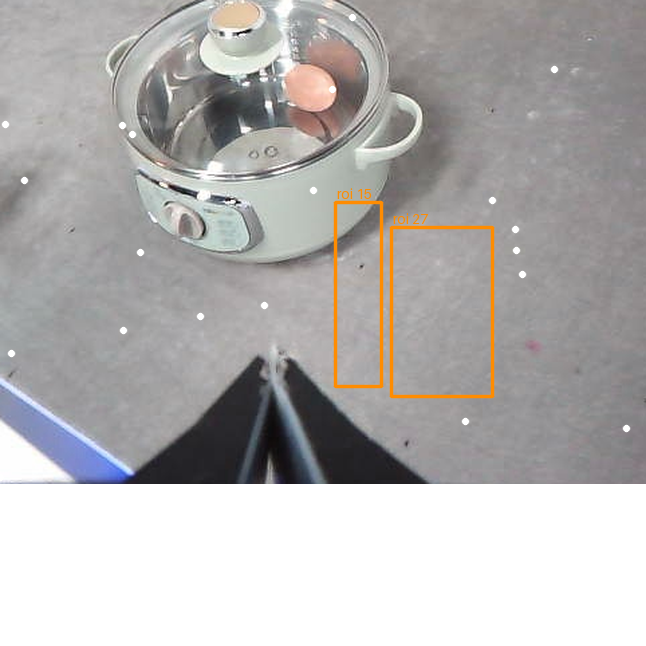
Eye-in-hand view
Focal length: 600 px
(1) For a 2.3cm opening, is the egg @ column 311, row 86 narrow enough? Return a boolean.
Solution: False
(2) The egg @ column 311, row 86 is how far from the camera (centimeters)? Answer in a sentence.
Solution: It's 58.8cm away.
